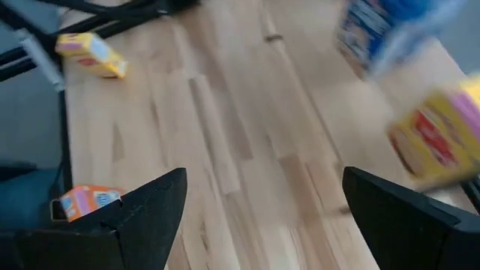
**how far sideways is the orange box seen at (x=87, y=197) from the tool tip
Answer in cm.**
27.0 to the left

**how far do I still have to push forward to be even with the orange box seen at (x=87, y=197)
Answer in cm. Number only.**
23.8

**In the wrist camera image, does the gripper need to move up or down to point straight at the orange box seen at (x=87, y=197)?**
down

